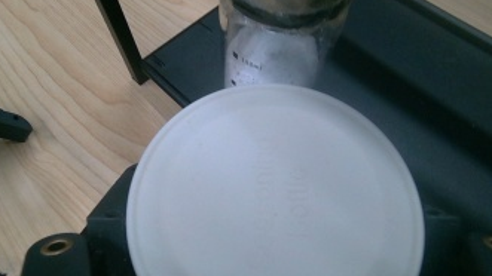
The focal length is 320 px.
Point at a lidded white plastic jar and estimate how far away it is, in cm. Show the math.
Pixel: (275, 212)
Edge pixels: (127, 209), (421, 209)
Apparent size = 421 − 127 = 294 px
True size ≈ 6.6 cm
Distance = focal length × true size / apparent size = 320 × 6.6 / 294 = 7.2 cm
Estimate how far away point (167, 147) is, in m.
0.079
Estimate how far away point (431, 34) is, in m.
0.292
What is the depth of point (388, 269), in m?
0.066
